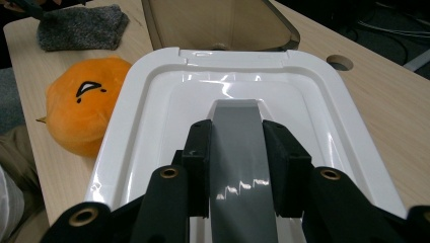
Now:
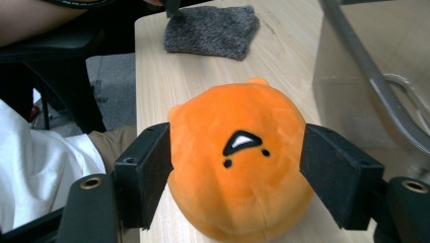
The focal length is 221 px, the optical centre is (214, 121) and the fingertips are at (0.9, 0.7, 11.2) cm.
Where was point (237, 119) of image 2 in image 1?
[84, 76]
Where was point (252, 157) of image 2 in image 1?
[93, 93]
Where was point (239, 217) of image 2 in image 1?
[91, 127]
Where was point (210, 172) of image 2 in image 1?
[69, 108]
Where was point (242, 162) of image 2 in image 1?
[87, 97]
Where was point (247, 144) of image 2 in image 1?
[90, 87]
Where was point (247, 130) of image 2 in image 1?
[91, 80]
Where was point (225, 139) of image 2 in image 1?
[77, 88]
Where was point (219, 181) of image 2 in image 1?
[75, 111]
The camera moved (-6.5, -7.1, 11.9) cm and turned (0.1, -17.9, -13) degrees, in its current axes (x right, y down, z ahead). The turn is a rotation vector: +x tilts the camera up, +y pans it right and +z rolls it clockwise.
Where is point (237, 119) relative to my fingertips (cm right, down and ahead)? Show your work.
Match in image 1: (84, 76)
Lens distortion: small
Without the rotation = (84, 76) rotated by (-0.1, 17.9, 13) degrees = (176, 64)
Disparity in x = 176 - 237 = -61 px
Pixels from centre = 176 - 214 = -38 px
Depth = (focal length * move right - pixels from centre * move ahead) / disparity = (221 * (-6.5) - (-38) * 11.9) / (-61) = (-1436.5 - (-452.2)) / (-61) = -984.3 / (-61) = 16.1 cm
Right of the camera = (x - centre x) * depth / focal length = (237 - 214) * 16.1 / 221 = 1.7 cm
Down from the camera = (y - centre y) * depth / focal length = (119 - 121) * 16.1 / 221 = -0.1 cm
Offset = (right, down, depth) - fingertips = (1.7, -0.1, 16.1) - (0.9, 0.7, 11.2) = (0.8, -0.8, 4.9) cm
Is that point where the fingertips would close? no
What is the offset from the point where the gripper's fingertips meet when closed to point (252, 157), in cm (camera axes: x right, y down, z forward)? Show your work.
Match in image 1: (93, 93)
Lens distortion: small
Without the rotation = (93, 93) rotated by (-0.1, 17.9, 13) degrees = (179, 80)
Disparity in y = 80 - 157 = -77 px
Pixels from centre = 80 - 121 = -41 px
Depth = (focal length * move down - pixels from centre * move ahead) / disparity = (221 * (-7.1) - (-41) * 11.9) / (-77) = (-1569.1 - (-487.9)) / (-77) = -1081.2 / (-77) = 14.0 cm
Right of the camera = (x - centre x) * depth / focal length = (252 - 214) * 14.0 / 221 = 2.4 cm
Down from the camera = (y - centre y) * depth / focal length = (157 - 121) * 14.0 / 221 = 2.3 cm
Offset = (right, down, depth) - fingertips = (2.4, 2.3, 14.0) - (0.9, 0.7, 11.2) = (1.5, 1.6, 2.8) cm
Is that point where the fingertips would close? no
